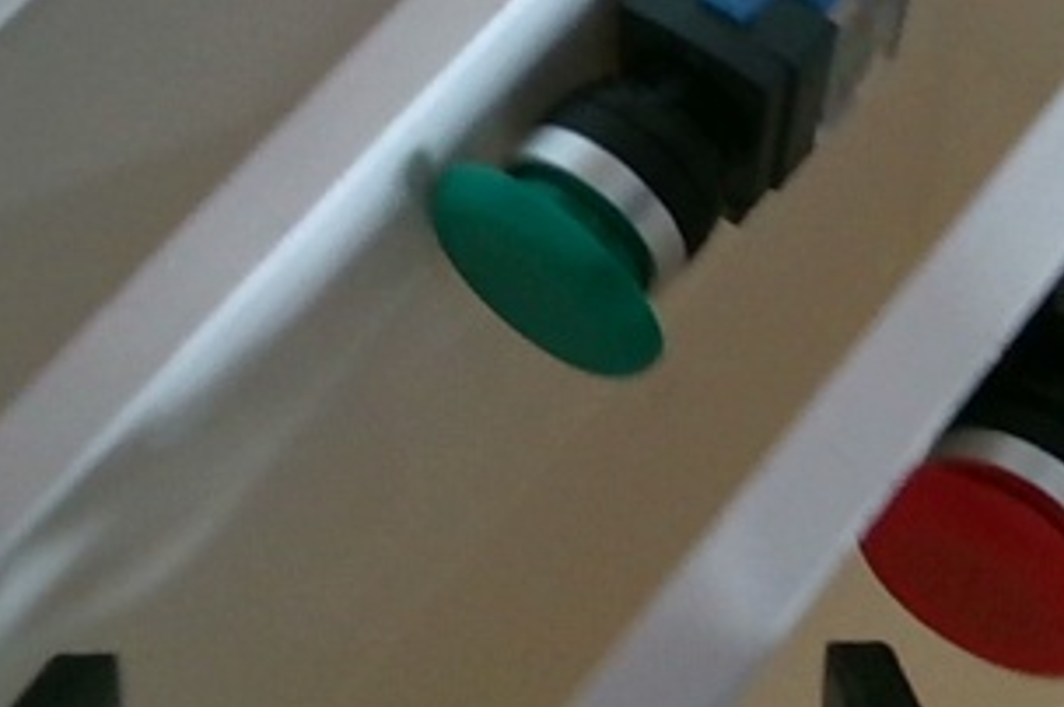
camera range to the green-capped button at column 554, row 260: 17.4 centimeters
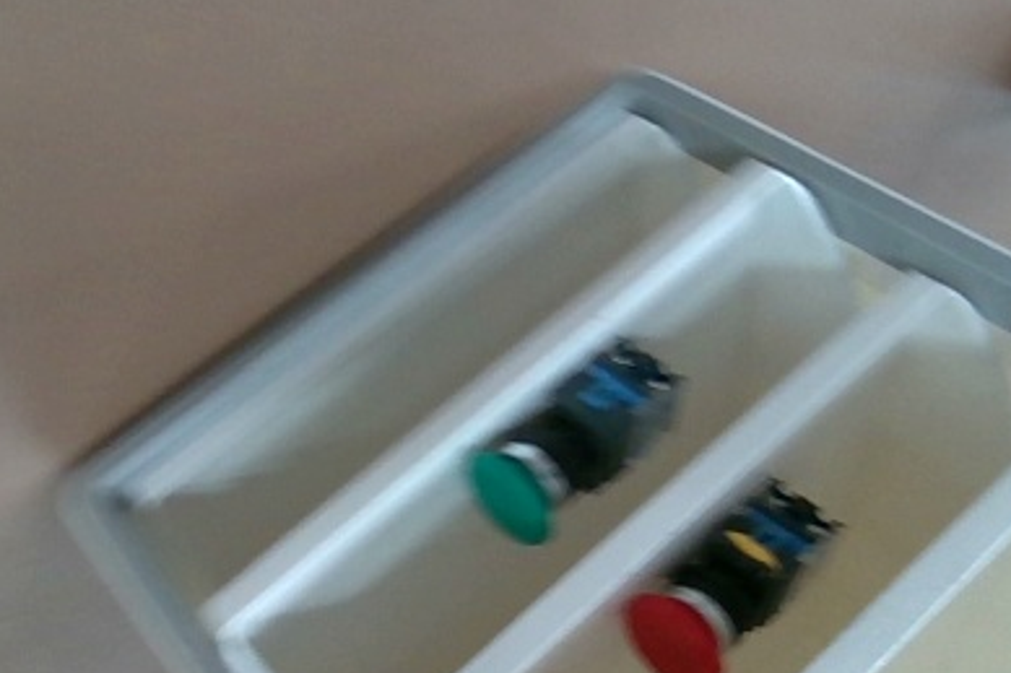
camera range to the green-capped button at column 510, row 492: 34.0 centimeters
